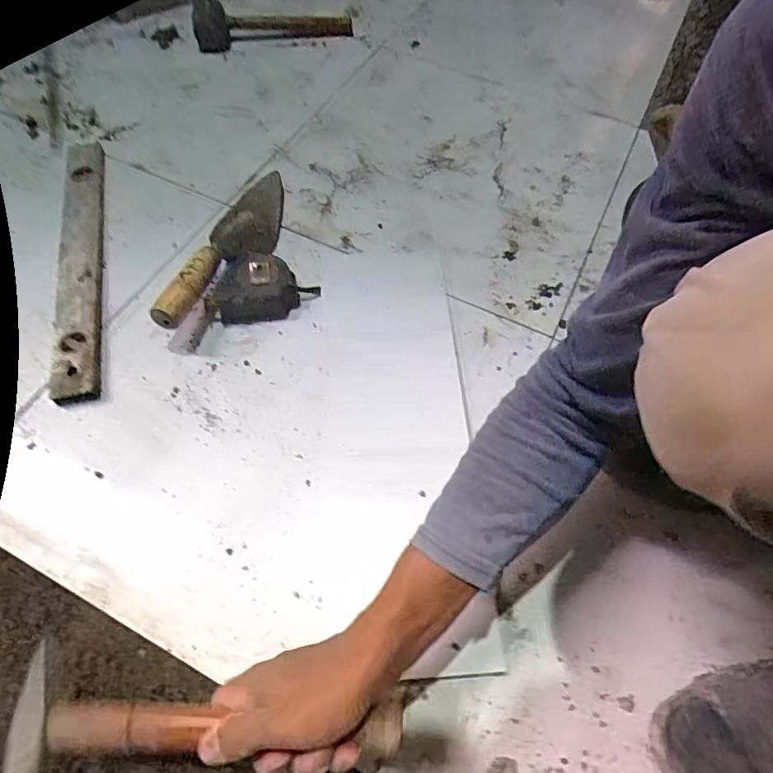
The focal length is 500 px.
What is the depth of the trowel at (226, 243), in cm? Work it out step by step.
Endpoints: (153, 321), (284, 191)
Real size ≈ 24.1 cm
Size in pixels = √((284 − 153)² + (321 − 191)²) = 185 px
Distance from the camera = focal length × real size ÷ size in pixels = 500 × 24.1 ÷ 185 = 65.1 cm
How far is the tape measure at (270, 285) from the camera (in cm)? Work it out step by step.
Endpoints: (208, 302), (320, 287)
Real size ≈ 14.1 cm
Size in pixels = √((320 − 208)² + (302 − 287)²) = 113 px
Distance from the camera = focal length × real size ÷ size in pixels = 500 × 14.1 ÷ 113 = 62.4 cm
